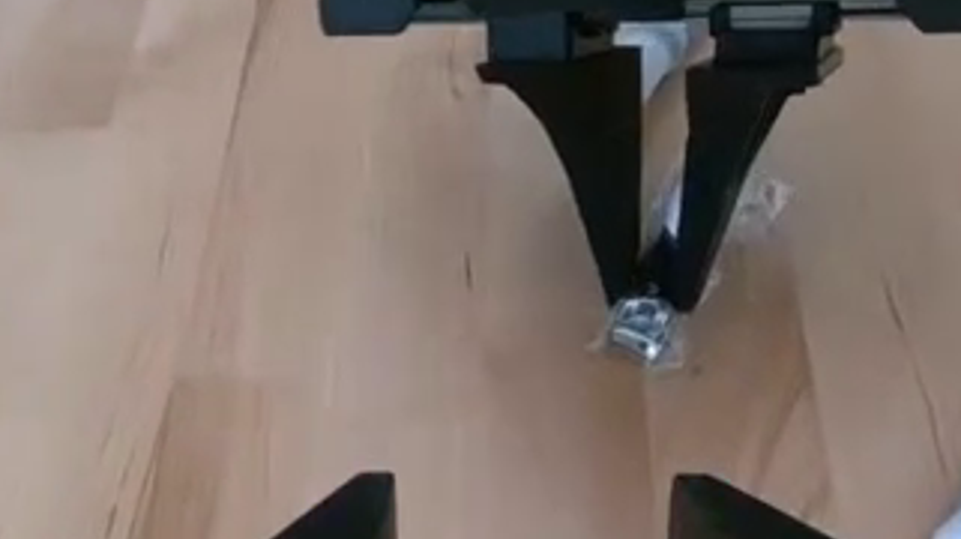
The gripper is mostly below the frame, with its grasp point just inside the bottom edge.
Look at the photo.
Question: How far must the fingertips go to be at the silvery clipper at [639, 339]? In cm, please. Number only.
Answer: 17.3

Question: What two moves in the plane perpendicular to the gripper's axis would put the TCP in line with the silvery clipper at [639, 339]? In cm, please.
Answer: right by 4.3 / down by 3.4

